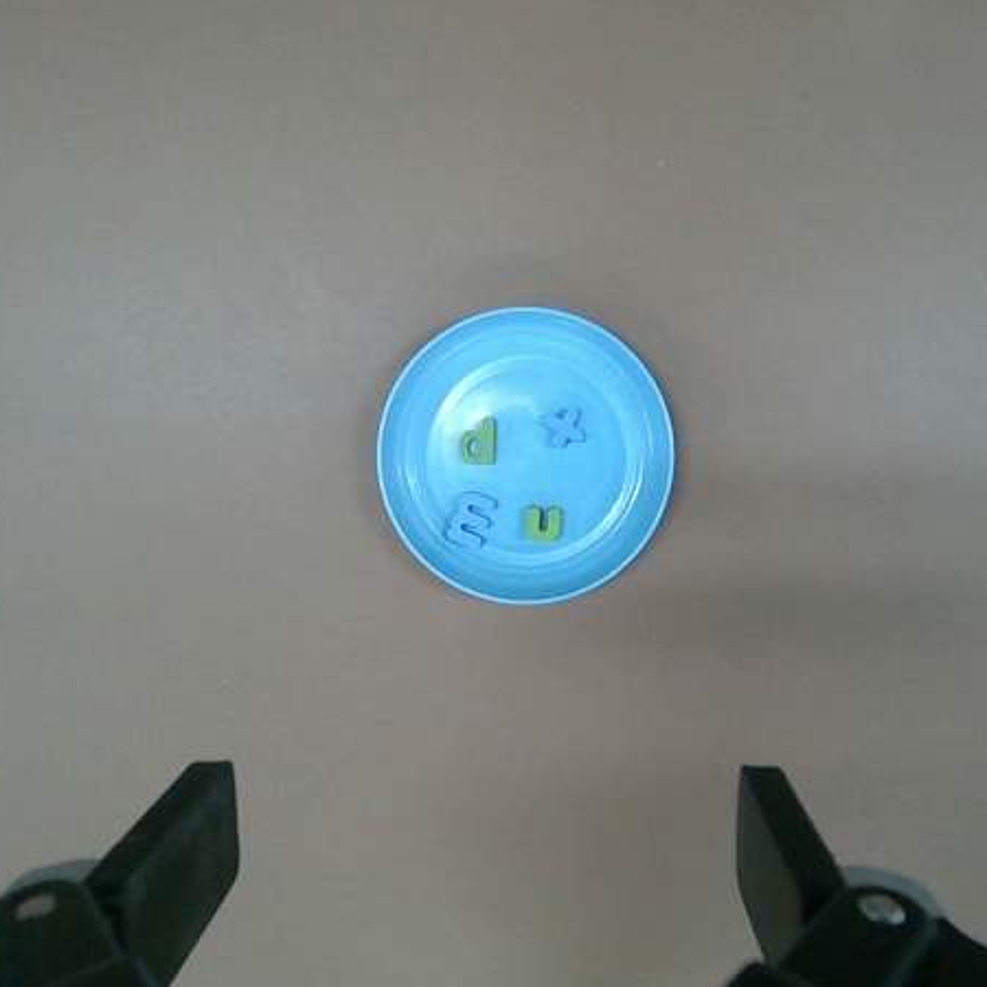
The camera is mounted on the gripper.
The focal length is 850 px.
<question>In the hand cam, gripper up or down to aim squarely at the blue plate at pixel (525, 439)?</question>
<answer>up</answer>
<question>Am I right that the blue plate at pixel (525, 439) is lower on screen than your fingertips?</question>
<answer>no</answer>
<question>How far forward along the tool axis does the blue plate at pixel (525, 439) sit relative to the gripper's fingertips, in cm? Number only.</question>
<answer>43.5</answer>
